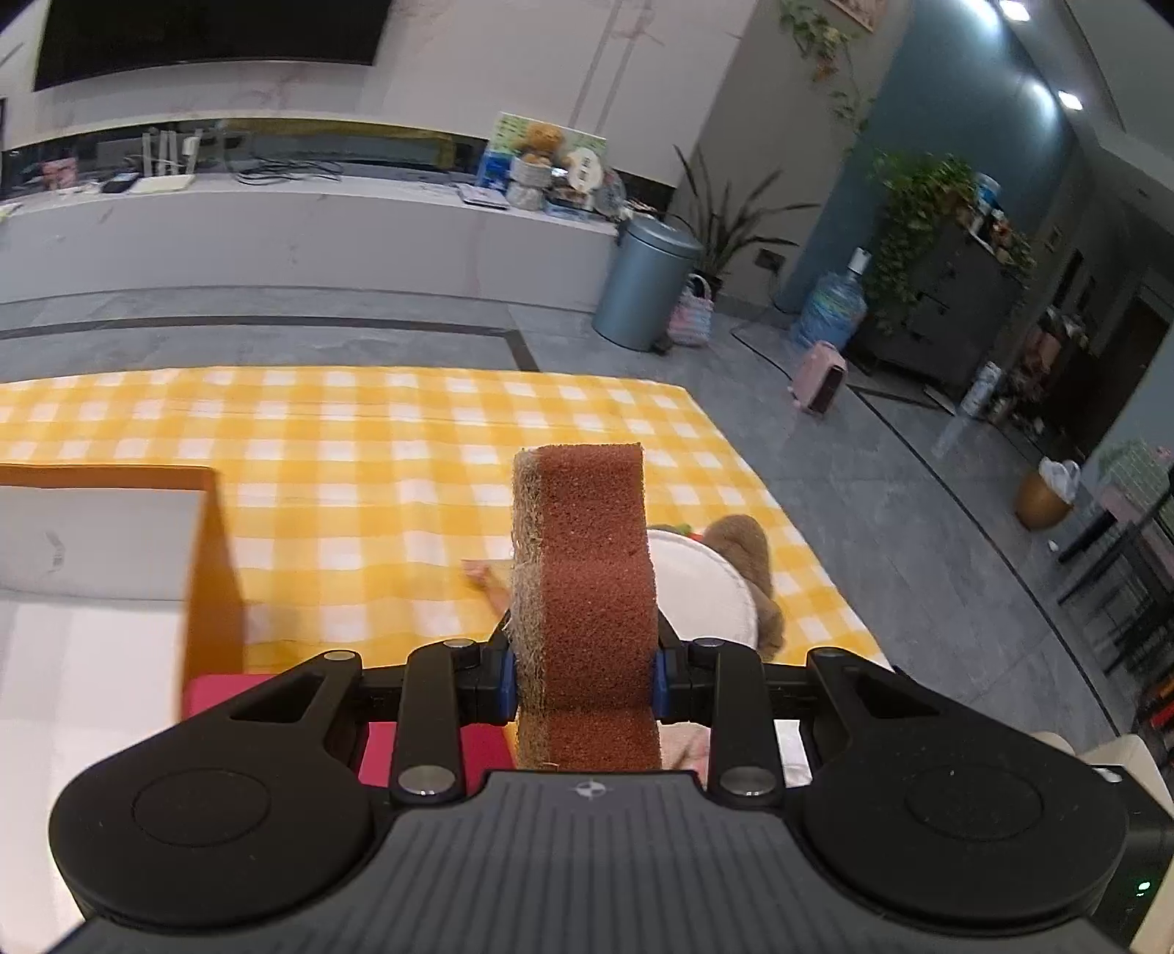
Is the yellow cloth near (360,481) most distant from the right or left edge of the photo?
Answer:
right
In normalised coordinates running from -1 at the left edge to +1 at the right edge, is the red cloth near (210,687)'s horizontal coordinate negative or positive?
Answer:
negative
